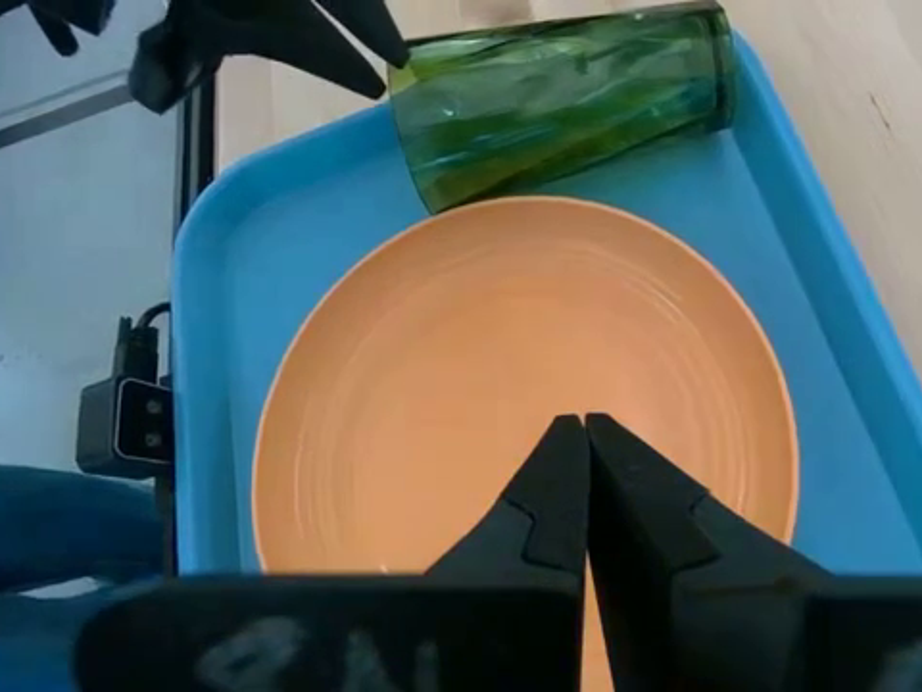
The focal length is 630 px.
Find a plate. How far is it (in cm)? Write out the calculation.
Position in the image: (534, 310)
Opposite edges: (268, 400), (775, 359)
Size in pixels = √((775 - 268)² + (400 - 359)²) = 509 px
Real size ≈ 24.6 cm
Depth = focal length · real size / size in pixels = 630 · 24.6 / 509 = 30.4 cm
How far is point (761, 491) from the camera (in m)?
0.257
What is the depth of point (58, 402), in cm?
154.5
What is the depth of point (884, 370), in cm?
26.2
